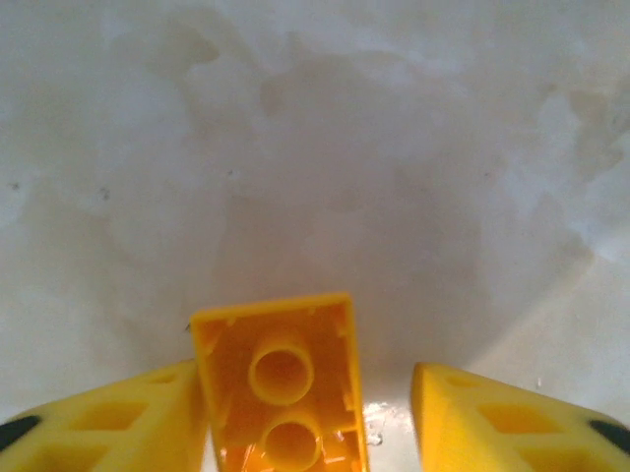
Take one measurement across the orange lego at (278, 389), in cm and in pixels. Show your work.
True size ~ 3.1 cm
Edge pixels: (205, 398), (359, 381)
Apparent size = sqrt((359 - 205)**2 + (398 - 381)**2) = 155 px
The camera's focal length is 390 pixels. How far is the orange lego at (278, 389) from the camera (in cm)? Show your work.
Depth = focal length * true size / apparent size = 390 * 3.1 / 155 = 7.8 cm
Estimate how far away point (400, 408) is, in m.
0.10
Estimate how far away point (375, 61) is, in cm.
9.1
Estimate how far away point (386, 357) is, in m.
0.10
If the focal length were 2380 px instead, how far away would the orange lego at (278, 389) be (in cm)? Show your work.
Depth = focal length * true size / apparent size = 2380 * 3.1 / 155 = 47.6 cm
